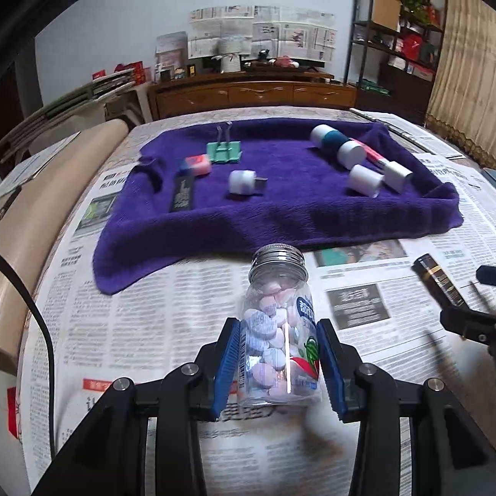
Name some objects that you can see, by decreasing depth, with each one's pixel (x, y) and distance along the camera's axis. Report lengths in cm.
- wooden cabinet: [197, 94]; 147.3 cm
- newspaper: [432, 142]; 42.3 cm
- pink eraser: [372, 156]; 28.0 cm
- green binder clip: [227, 151]; 25.7 cm
- white cylindrical bottle: [348, 152]; 24.1 cm
- pink eraser: [200, 165]; 22.9 cm
- purple towel: [306, 202]; 16.4 cm

